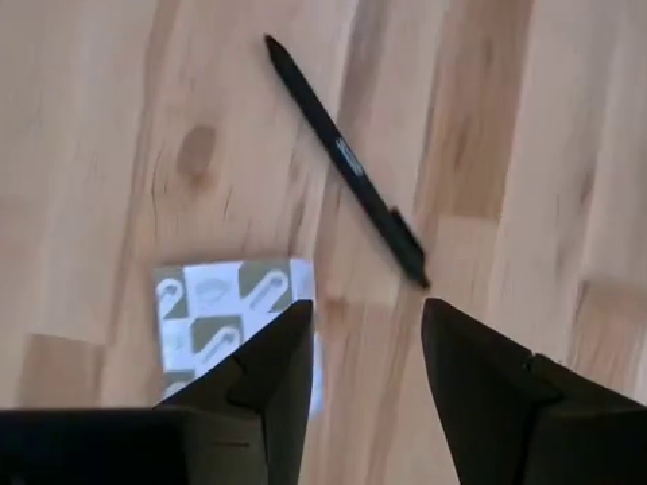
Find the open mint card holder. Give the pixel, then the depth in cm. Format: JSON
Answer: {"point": null, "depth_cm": null}
Point to a black pen. Format: JSON
Answer: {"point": [345, 160]}
Find a white patterned packet and give the pixel. Format: JSON
Answer: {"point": [232, 324]}
